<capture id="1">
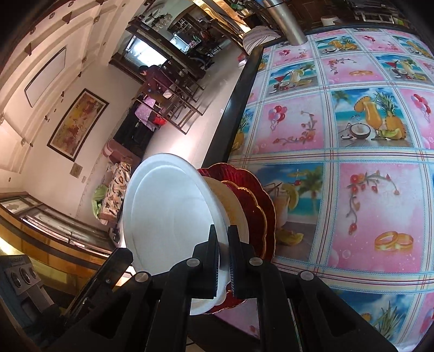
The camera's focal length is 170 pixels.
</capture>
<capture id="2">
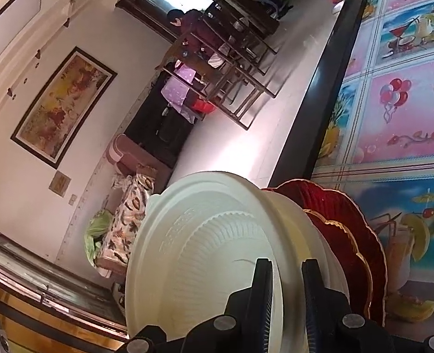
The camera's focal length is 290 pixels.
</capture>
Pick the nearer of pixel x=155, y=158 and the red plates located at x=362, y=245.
red plates located at x=362, y=245
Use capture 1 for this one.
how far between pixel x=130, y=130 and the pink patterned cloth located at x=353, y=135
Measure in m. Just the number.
4.36
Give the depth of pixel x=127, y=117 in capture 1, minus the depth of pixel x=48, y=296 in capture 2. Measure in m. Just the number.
1.11
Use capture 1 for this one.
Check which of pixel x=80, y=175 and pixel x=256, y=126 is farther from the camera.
pixel x=80, y=175
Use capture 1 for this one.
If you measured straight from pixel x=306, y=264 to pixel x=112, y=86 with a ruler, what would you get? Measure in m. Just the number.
5.44
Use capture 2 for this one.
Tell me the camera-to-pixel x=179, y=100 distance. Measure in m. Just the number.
3.88
